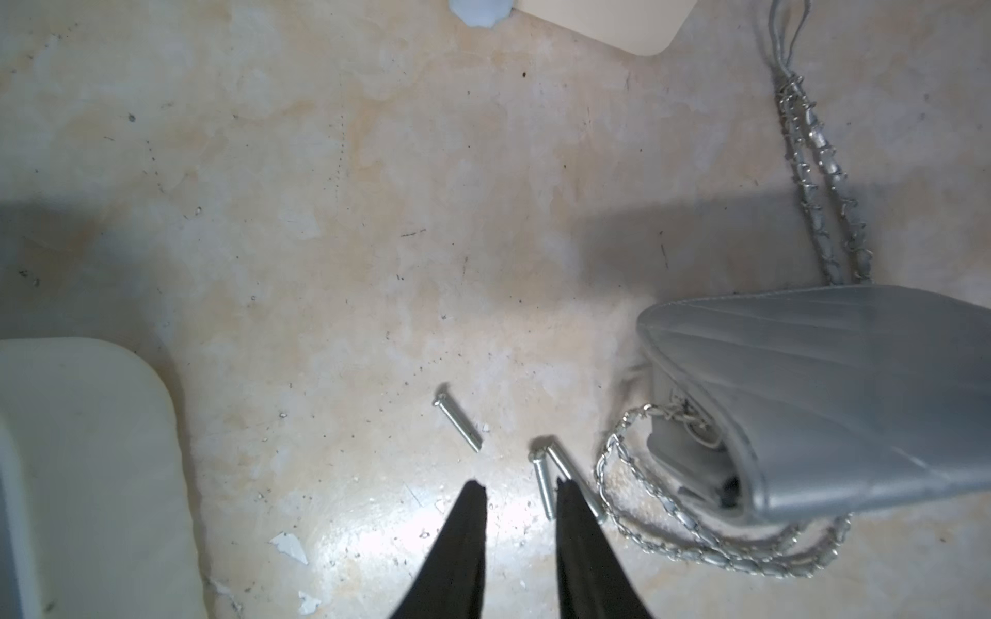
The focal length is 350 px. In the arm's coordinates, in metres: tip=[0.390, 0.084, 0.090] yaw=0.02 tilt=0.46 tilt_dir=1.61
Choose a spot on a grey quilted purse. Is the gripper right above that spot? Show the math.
Grey quilted purse: pixel (832, 396)
Going straight down, the gripper lands at: (504, 413)
Error right in the image: about 0.088 m
Error up in the image: about 0.029 m
Image right, in the arm's axes = (cos(yaw), sin(yaw)) = (cos(0.02), sin(0.02)) = (1.000, 0.020)
Image up, in the arm's axes = (-sin(yaw), cos(yaw)) = (-0.020, 1.000)
Move = error right * image right + error up * image up = 0.088 * (1.000, 0.020) + 0.029 * (-0.020, 1.000) = (0.087, 0.031) m
Goal = tip + move = (0.390, 0.084) + (0.087, 0.031) = (0.477, 0.115) m
Distance to move = sqrt(0.087^2 + 0.031^2) = 0.092 m
Lined up (within 0.02 m)? 0.092 >= 0.02, so no
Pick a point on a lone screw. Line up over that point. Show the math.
Lone screw: pixel (459, 423)
Going straight down, the gripper lands at: (504, 413)
Error right in the image: about -0.023 m
Error up in the image: about -0.004 m
Image right, in the arm's axes = (cos(yaw), sin(yaw)) = (cos(0.02), sin(0.02)) = (1.000, 0.020)
Image up, in the arm's axes = (-sin(yaw), cos(yaw)) = (-0.020, 1.000)
Move = error right * image right + error up * image up = -0.023 * (1.000, 0.020) + (-0.004) * (-0.020, 1.000) = (-0.023, -0.004) m
Goal = tip + move = (0.390, 0.084) + (-0.023, -0.004) = (0.367, 0.080) m
Distance to move = sqrt((-0.023)^2 + (-0.004)^2) = 0.023 m
Lined up before moving (within 0.02 m)? 0.023 >= 0.02, so no
